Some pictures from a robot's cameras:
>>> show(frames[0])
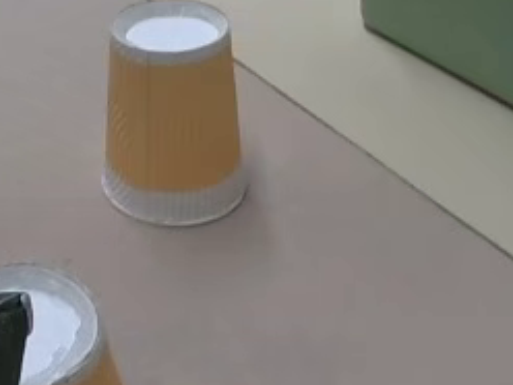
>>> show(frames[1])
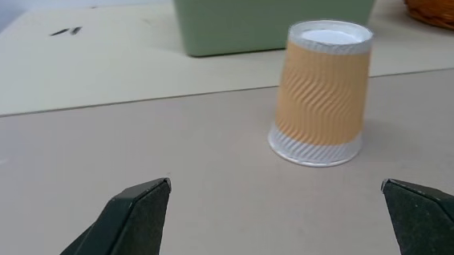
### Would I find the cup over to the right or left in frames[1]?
right

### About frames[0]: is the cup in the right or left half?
left

